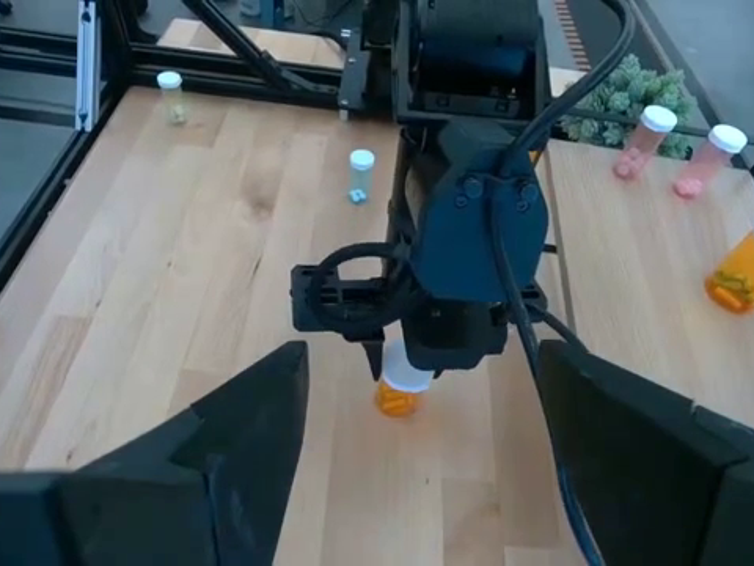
If the small orange bottle at pixel [404, 382] and the pink-capped bottle at pixel [658, 120] swapped places, would the small orange bottle at pixel [404, 382] end up farther left in the picture? no
Does the right half of the photo contain more or less of the pink-capped bottle at pixel [658, 120] than the left half? more
If this photo were turned upside down, which would then appear higher in it: the small orange bottle at pixel [404, 382] or the pink-capped bottle at pixel [658, 120]? the small orange bottle
